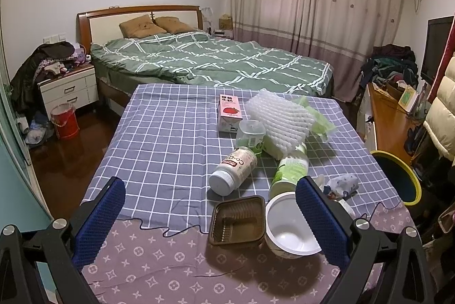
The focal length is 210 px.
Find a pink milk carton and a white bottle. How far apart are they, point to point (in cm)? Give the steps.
Pink milk carton: pixel (230, 117), depth ≈ 44.9 cm
White bottle: pixel (230, 173), depth ≈ 30.3 cm
Offset across the image ≈ 8.9 cm
Depth offset = 44.9 - 30.3 = 14.6 cm
Straight-line distance = √(offset across the image² + depth offset²) = √(8.9² + 14.6²) = 17.1 cm
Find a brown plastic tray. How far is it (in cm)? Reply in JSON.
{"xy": [238, 221], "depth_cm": 26.1}
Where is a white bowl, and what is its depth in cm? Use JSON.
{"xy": [289, 234], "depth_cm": 24.6}
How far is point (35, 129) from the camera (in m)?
1.420
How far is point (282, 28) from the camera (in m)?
2.908
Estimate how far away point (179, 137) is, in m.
0.444
